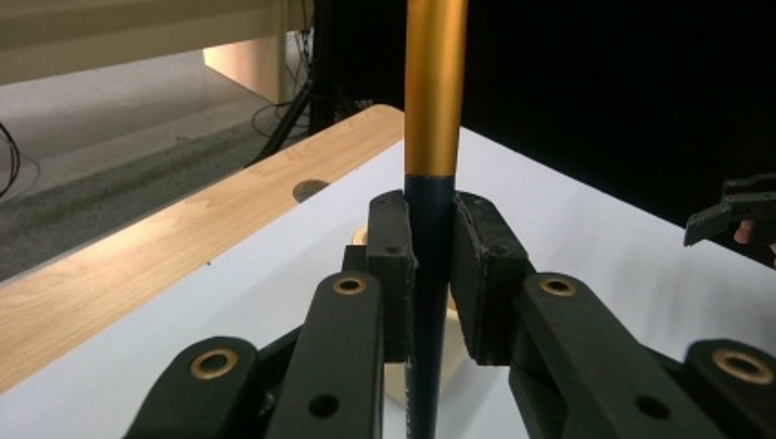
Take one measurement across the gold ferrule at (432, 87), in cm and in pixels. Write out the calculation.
True size ≈ 1.3 cm
Edge pixels: (405, 87), (462, 89)
Size in pixels = √((462 − 405)² + (89 − 87)²) = 57 px
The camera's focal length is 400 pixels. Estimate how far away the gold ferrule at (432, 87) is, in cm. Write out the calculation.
Depth = focal length × true size ÷ size in pixels = 400 × 1.3 ÷ 57 = 9.1 cm
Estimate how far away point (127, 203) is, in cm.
125.9
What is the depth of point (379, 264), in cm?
7.8
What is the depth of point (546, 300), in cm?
6.9
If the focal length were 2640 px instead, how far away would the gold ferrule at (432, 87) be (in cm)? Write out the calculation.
Depth = focal length × true size ÷ size in pixels = 2640 × 1.3 ÷ 57 = 60.2 cm
